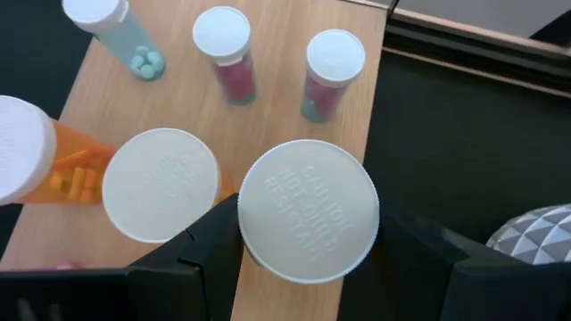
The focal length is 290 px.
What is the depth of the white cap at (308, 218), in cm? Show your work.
Real span ≈ 4.3 cm
Opposite edges: (308, 140), (308, 283)
Span in pixels = 283 - 140 = 143 px
Depth = focal length · real span / span in pixels = 290 · 4.3 / 143 = 8.7 cm
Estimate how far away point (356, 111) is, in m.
0.198
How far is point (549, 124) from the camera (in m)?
0.244
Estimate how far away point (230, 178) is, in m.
0.186
